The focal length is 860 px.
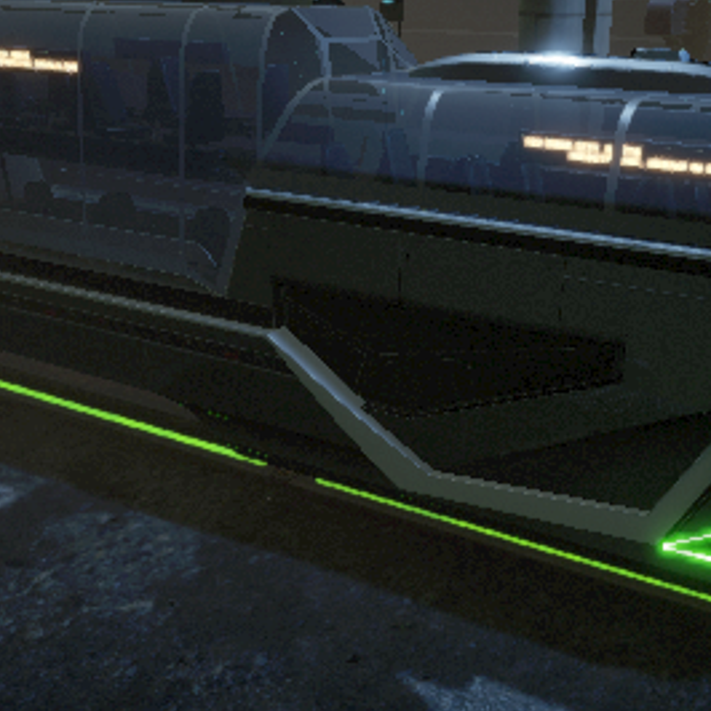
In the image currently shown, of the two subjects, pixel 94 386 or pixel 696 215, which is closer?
pixel 696 215

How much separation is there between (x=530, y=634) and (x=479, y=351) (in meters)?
3.21

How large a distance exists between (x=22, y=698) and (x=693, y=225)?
7.55 m

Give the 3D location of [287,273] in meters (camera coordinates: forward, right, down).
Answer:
(9.02, -0.64, -0.75)

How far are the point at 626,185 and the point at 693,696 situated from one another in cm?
540

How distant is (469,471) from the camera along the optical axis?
8.74 metres

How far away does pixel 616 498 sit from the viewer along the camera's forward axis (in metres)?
8.14

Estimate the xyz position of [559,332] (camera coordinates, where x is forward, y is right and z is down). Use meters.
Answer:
(7.54, 1.84, -0.16)

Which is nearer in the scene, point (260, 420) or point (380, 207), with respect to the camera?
point (380, 207)

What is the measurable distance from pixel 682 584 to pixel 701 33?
17.7 meters

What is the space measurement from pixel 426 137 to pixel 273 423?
3846mm

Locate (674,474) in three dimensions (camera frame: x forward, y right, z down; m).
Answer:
(7.75, 3.04, 1.15)

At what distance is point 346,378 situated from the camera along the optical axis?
9.20 metres

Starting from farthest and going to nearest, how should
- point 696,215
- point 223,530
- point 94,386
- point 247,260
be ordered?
1. point 94,386
2. point 223,530
3. point 247,260
4. point 696,215

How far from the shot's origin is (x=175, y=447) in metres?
12.9

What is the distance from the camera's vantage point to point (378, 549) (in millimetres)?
10495

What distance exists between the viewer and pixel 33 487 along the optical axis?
12287mm

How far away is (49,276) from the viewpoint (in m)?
11.2

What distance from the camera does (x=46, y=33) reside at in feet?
58.0

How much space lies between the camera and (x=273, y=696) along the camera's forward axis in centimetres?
820

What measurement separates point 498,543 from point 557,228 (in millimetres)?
4424

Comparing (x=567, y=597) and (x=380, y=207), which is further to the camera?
(x=567, y=597)

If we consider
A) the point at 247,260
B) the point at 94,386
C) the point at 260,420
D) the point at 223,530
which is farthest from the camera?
the point at 94,386
